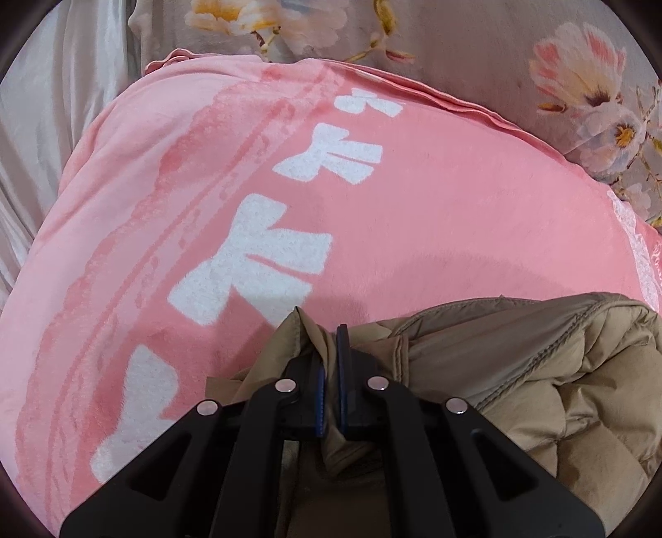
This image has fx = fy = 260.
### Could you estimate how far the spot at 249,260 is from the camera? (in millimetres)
171 mm.

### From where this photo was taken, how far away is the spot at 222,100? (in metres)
Around 0.230 m.

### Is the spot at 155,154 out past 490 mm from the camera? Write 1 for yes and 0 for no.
0

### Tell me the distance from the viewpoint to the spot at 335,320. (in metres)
0.153 m.

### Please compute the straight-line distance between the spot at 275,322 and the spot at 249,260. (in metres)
Best guess: 0.051 m.

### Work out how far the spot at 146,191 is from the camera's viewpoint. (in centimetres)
21.2 cm.

